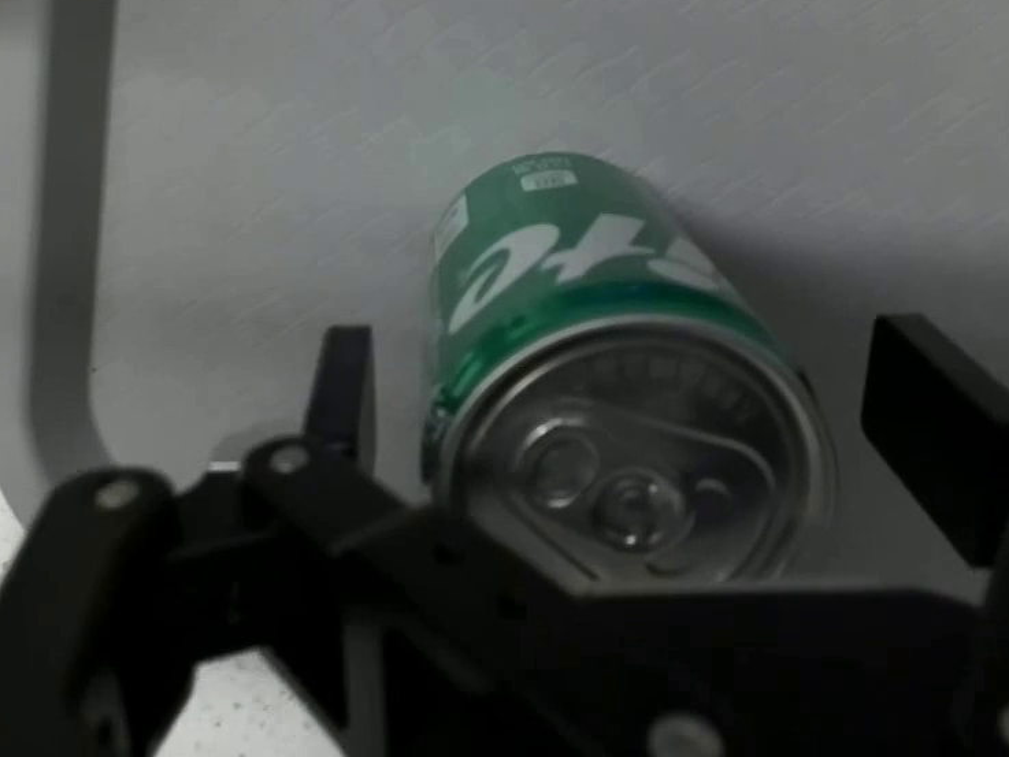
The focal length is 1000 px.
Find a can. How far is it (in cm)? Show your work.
Pixel: (624, 444)
Opposite edges: (431, 373), (800, 373)
Size in the image = 800 - 431 = 369 px
Physical size ≈ 5.0 cm
Depth = focal length * physical size / size in the image = 1000 * 5.0 / 369 = 13.6 cm
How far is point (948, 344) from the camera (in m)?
0.151
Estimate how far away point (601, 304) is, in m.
0.133
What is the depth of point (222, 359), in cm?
23.9
